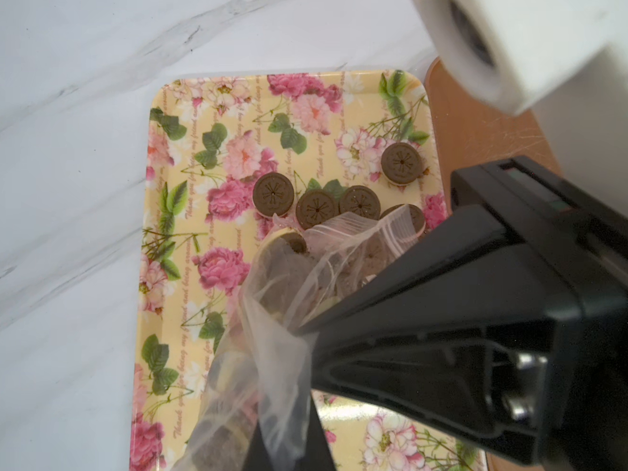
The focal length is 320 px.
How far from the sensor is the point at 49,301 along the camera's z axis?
21.7cm

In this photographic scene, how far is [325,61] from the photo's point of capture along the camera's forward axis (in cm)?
26.3

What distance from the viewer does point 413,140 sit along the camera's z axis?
0.252 meters

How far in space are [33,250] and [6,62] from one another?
160 millimetres

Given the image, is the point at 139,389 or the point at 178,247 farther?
the point at 178,247

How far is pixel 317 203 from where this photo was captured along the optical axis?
0.759 ft

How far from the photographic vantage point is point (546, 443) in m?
0.093

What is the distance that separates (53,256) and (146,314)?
0.283 feet

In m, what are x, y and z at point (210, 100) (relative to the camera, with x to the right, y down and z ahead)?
(-0.084, -0.102, 0.247)

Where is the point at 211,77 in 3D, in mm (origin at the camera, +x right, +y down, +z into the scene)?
(-86, -124, 254)

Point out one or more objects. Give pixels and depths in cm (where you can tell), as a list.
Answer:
- floral tray (184, 132): 24.2 cm
- ziploc bag (272, 310)

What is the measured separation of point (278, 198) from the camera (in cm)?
23.0

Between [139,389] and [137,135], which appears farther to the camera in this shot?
[137,135]

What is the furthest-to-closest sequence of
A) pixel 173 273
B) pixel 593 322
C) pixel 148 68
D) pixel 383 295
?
pixel 148 68, pixel 173 273, pixel 383 295, pixel 593 322

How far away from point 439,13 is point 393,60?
234mm

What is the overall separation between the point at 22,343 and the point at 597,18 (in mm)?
309

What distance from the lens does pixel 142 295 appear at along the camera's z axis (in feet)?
0.680

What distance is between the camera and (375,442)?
0.710 feet
